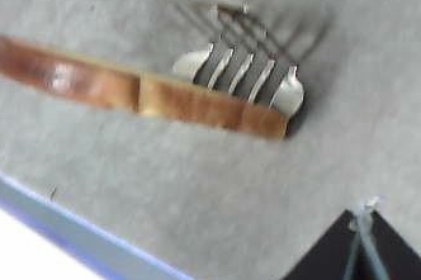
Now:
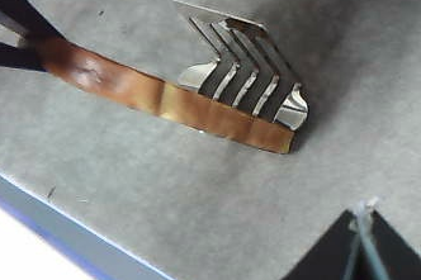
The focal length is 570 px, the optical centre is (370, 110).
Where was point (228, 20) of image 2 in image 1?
[219, 7]
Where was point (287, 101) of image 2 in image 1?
[283, 86]
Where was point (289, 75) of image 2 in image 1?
[284, 58]
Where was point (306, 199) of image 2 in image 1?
[308, 185]
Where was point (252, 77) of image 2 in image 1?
[247, 63]
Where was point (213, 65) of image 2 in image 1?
[206, 53]
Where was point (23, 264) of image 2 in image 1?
[30, 267]
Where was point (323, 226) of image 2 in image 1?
[326, 216]
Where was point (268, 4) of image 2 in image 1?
out of view
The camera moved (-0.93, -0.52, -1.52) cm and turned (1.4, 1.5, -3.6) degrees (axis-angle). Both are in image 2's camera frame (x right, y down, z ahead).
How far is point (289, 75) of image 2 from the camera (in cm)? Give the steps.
Same point in image 1: (284, 58)
Lens distortion: small
Corrected for the turn = (284, 58) rotated by (-1.4, -1.5, 3.6) degrees = (272, 66)
Shift in x = 272 - 289 = -17 px
Pixels from centre = 272 - 370 = -98 px
Depth = (focal length * move right - pixels from centre * move ahead) / shift = (570 * (-0.93) - (-98) * (-1.52)) / (-17) = (-530.1 - 148.96) / (-17) = -679.06 / (-17) = 39.9 cm
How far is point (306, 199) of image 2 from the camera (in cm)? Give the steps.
Same point in image 1: (308, 185)
Lens distortion: small
Corrected for the turn = (308, 185) rotated by (-1.4, -1.5, 3.6) degrees = (288, 195)
Shift in x = 288 - 306 = -18 px
Pixels from centre = 288 - 370 = -82 px
Depth = (focal length * move right - pixels from centre * move ahead) / shift = (570 * (-0.93) - (-82) * (-1.52)) / (-18) = (-530.1 - 124.64) / (-18) = -654.74 / (-18) = 36.4 cm
